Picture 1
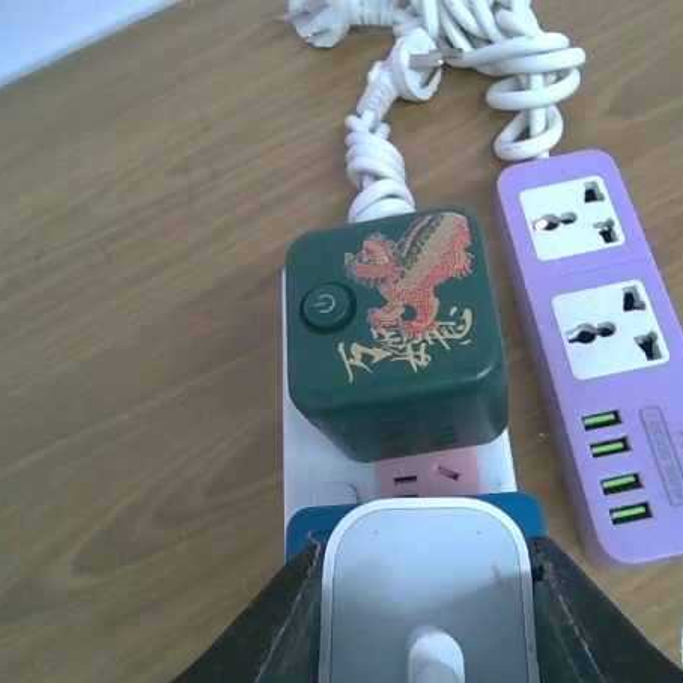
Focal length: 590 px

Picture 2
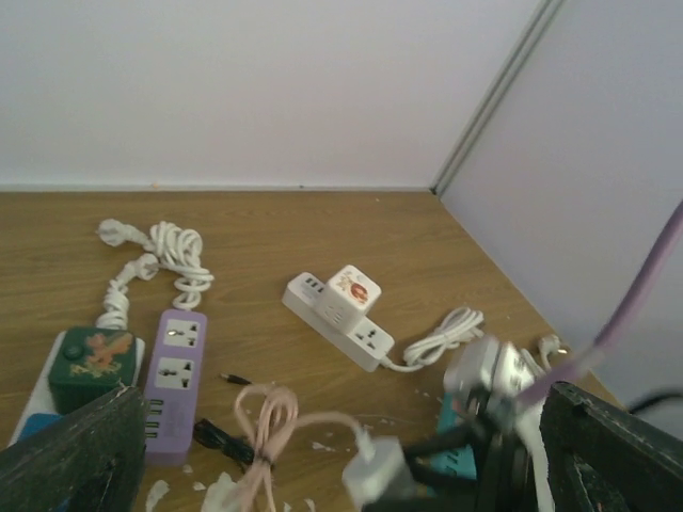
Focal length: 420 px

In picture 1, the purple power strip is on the right.
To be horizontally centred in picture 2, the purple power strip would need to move right.
